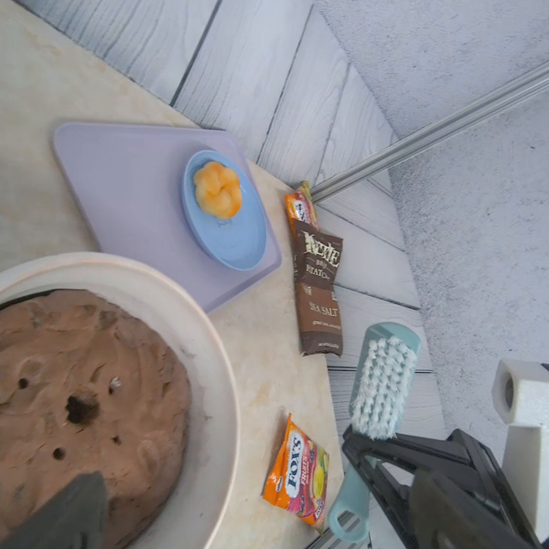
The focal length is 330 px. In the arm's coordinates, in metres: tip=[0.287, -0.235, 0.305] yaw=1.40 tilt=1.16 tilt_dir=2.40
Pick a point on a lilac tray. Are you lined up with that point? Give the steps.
Lilac tray: pixel (122, 164)
Going straight down, the gripper lands at: (22, 461)
Gap right in the image ≈ 0.074 m
Gap up in the image ≈ 0.329 m
Image right, in the arm's axes = (cos(yaw), sin(yaw)) = (cos(1.40), sin(1.40)) = (0.170, 0.985)
Image up, in the arm's axes = (-sin(yaw), cos(yaw)) = (-0.985, 0.170)
Move = gap right · image right + gap up · image up = 0.074 · (0.170, 0.985) + 0.329 · (-0.985, 0.170) = (-0.311, 0.129) m
Goal = tip + move = (0.287, -0.235) + (-0.311, 0.129) = (-0.024, -0.106) m
Length of the move = √((-0.311)² + 0.129²) = 0.337 m
Lined up (within 0.02 m)? 0.337 ≥ 0.02, so no
